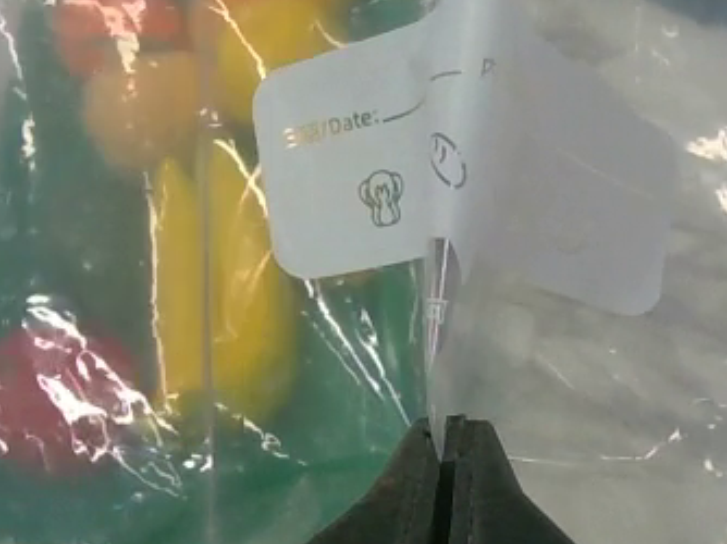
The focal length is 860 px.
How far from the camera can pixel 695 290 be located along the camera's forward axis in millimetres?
347

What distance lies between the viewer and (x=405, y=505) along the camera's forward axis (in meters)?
0.099

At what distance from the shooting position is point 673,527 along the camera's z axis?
0.324 metres

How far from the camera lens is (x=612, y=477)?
34.1 centimetres

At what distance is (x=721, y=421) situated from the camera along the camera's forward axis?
1.084 ft

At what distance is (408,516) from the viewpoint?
0.096 m
